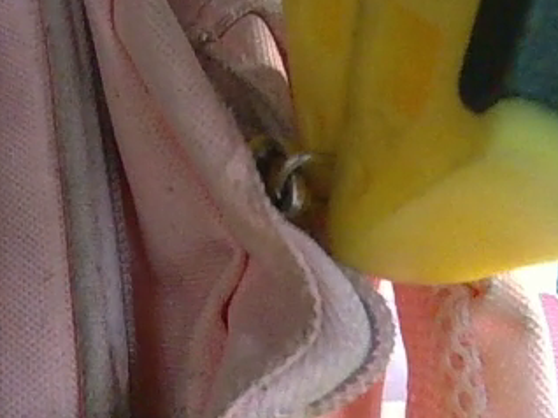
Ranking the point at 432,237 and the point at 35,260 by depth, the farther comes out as the point at 35,260.
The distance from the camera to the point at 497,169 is 6.0 centimeters.
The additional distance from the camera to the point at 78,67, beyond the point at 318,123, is 2.3 centimeters.
